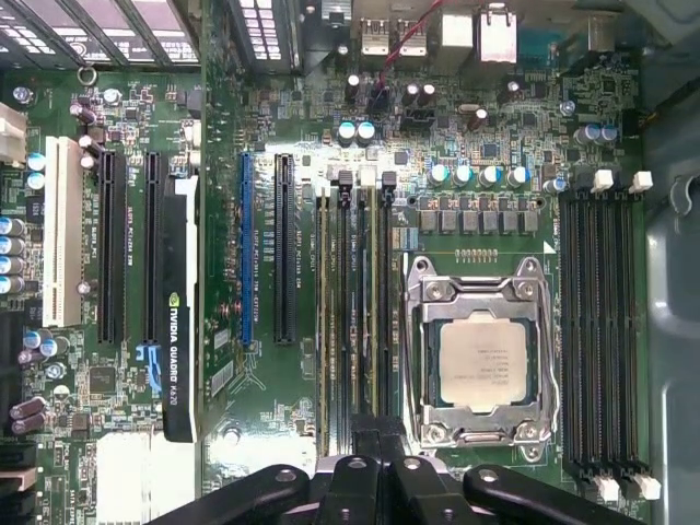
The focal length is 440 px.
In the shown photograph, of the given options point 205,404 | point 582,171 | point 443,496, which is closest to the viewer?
point 443,496

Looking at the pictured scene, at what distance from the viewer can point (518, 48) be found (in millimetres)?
214

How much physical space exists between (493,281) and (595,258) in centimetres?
5.6

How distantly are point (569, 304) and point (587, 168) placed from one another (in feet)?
0.22

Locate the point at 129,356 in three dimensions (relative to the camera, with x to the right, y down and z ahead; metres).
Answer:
(-0.105, 0.042, 0.206)

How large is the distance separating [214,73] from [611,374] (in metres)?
0.23

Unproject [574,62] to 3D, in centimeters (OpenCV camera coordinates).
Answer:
(11.2, -10.2, 21.2)

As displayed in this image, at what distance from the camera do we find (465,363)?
20.9 cm

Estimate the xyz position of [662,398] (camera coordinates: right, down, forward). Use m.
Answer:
(0.158, 0.065, 0.215)

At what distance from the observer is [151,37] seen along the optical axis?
0.607 ft

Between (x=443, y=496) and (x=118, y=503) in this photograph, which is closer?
(x=443, y=496)

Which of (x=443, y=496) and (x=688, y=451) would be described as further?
(x=688, y=451)

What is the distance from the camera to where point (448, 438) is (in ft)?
0.69

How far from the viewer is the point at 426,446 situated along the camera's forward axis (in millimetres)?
211

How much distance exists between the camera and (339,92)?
8.54 inches

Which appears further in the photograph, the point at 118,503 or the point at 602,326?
the point at 602,326

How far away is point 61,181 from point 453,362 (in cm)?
19.9

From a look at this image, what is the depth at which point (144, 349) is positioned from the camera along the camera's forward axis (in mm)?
193

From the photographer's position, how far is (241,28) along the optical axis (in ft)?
0.58

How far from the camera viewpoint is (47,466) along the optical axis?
202mm

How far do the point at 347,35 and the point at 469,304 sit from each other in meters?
0.14

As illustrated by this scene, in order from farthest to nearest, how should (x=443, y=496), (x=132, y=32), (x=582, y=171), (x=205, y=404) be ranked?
(x=582, y=171) > (x=132, y=32) > (x=205, y=404) > (x=443, y=496)
